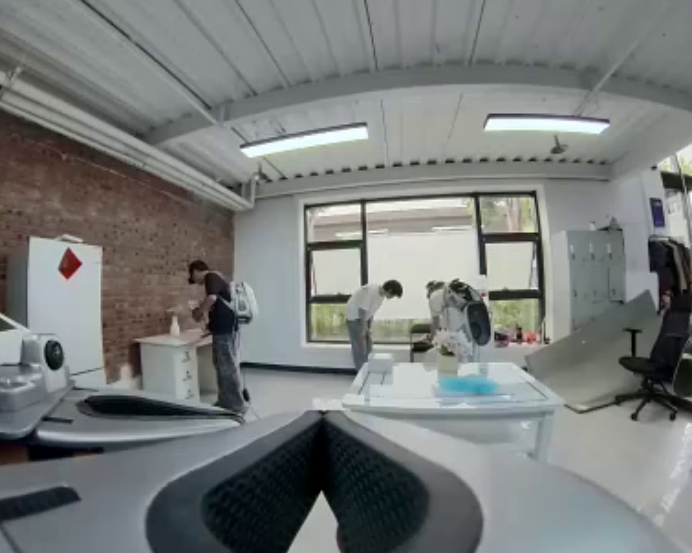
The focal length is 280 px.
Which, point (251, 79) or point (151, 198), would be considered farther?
point (151, 198)

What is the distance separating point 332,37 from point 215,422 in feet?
7.328

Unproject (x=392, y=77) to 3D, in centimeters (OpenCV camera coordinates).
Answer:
(37.3, -151.7, 185.4)

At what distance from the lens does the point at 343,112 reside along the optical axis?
8.041 feet

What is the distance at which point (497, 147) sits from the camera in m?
3.071

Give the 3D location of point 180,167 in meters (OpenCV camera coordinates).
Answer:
(-1.723, -1.156, 2.516)

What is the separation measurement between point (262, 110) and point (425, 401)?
236.5cm

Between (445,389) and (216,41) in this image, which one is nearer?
(445,389)

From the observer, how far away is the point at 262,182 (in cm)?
407.0

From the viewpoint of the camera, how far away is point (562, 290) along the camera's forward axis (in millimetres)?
3039

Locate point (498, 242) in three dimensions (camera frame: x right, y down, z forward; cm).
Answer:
(222.8, -49.5, 377.5)

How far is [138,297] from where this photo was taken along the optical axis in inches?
95.04

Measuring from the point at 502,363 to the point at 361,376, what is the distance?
758mm

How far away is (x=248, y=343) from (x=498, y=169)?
14.729ft

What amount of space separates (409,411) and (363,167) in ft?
11.352

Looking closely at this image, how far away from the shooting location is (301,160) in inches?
135.59

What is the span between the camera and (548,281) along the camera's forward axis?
3462mm

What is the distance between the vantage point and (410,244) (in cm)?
405.8

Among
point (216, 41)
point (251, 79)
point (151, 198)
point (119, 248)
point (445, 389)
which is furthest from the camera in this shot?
point (151, 198)

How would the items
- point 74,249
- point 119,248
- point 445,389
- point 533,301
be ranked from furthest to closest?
point 533,301 → point 119,248 → point 74,249 → point 445,389

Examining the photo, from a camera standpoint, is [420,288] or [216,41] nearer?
[216,41]

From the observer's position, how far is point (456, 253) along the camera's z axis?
3.923m

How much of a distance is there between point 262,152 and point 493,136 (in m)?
2.554
